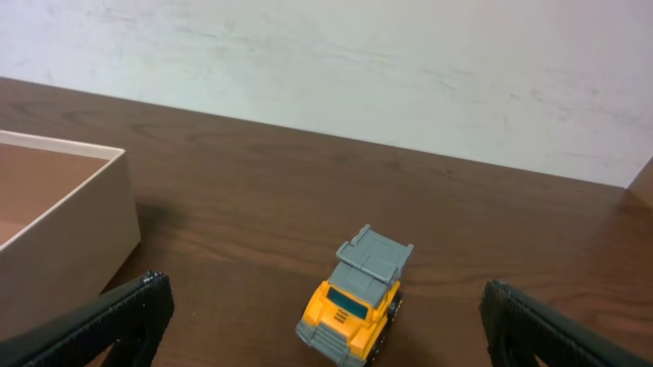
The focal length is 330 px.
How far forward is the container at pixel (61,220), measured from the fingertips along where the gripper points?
Approximately 10.8 centimetres.
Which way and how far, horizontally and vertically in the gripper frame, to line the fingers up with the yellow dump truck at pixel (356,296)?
Right: 2.3 centimetres / down: 9.8 centimetres.
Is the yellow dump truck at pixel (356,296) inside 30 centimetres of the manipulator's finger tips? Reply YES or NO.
YES.
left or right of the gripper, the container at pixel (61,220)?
Left.
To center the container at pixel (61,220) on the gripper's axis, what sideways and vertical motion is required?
Left: 16.9 centimetres / down: 3.9 centimetres.
